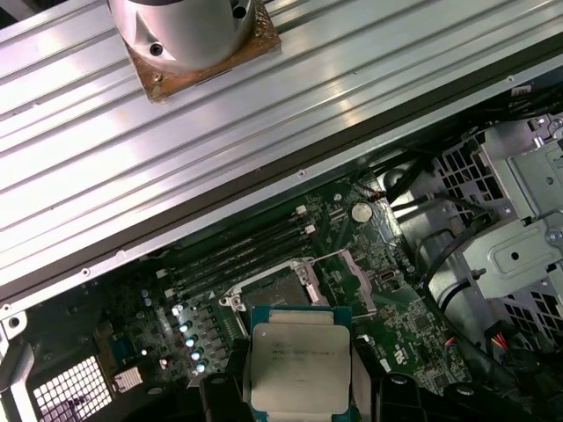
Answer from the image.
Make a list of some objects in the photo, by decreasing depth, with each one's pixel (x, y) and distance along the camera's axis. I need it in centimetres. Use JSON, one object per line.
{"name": "black cable", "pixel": [422, 242], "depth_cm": 36.6}
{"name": "black cable", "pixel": [417, 167], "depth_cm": 36.0}
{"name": "black cable", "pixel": [449, 296], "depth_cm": 34.4}
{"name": "black cable", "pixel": [376, 195], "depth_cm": 34.1}
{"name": "green motherboard", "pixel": [176, 313], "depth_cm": 34.1}
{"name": "silver metal bracket", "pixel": [307, 276], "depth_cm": 33.9}
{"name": "silver metal bracket", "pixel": [234, 301], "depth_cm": 33.9}
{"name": "black cable", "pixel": [488, 343], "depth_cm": 31.7}
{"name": "black cable", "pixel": [477, 209], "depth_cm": 30.7}
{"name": "silver metal bracket", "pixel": [511, 257], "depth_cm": 26.3}
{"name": "silver metal bracket", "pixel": [18, 390], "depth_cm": 21.0}
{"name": "silver metal bracket", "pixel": [13, 325], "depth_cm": 20.0}
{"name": "silver metal bracket", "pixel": [3, 338], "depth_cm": 19.9}

